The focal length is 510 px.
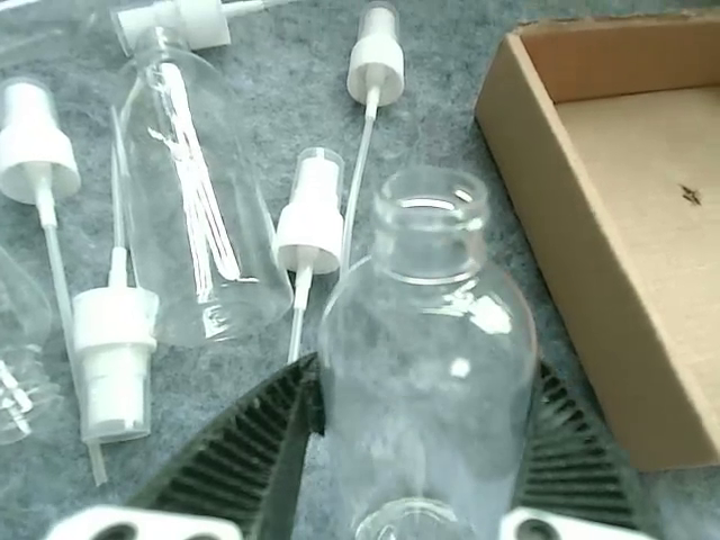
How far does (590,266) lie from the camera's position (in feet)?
0.54

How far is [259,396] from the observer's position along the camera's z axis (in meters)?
0.11

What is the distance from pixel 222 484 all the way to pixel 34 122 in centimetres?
14.9

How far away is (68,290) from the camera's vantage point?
166mm

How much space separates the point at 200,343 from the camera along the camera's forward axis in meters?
0.17

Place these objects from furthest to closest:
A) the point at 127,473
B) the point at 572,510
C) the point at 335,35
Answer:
1. the point at 335,35
2. the point at 127,473
3. the point at 572,510

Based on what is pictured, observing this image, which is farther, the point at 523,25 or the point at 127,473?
the point at 523,25

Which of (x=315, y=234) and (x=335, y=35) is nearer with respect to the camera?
(x=315, y=234)

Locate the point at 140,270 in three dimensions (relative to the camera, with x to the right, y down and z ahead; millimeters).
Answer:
(-79, 0, 172)

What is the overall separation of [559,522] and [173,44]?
211mm

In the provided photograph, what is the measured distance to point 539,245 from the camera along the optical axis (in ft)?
0.63

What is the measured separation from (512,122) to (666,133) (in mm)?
90

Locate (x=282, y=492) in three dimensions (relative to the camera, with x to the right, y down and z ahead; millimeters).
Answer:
(-17, 41, 93)

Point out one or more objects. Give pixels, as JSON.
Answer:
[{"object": "clear bottle", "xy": [428, 293]}]

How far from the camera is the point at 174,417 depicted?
15.7 cm

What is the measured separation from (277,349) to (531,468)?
10.1cm

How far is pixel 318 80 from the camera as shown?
0.22 meters

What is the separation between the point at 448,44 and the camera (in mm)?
238
